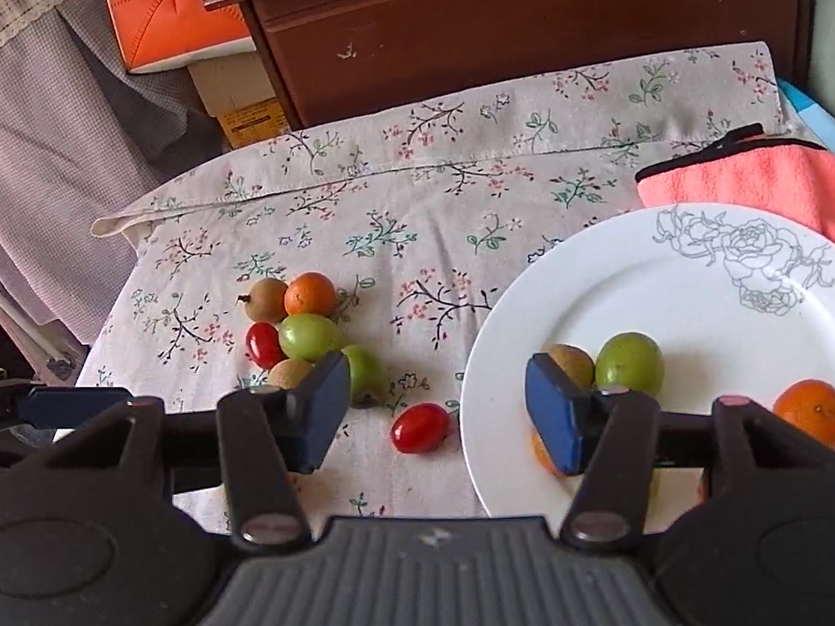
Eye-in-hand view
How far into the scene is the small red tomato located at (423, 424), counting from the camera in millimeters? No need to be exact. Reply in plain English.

In camera coordinates, the small red tomato located at (423, 424) has a depth of 235 millimetres.

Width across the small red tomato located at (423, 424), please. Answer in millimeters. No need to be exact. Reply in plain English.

To fit around the small red tomato located at (423, 424), the fingers should spread 25 millimetres.

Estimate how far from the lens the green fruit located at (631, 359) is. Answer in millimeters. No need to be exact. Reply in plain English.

The green fruit located at (631, 359) lies at roughly 211 millimetres from the camera.

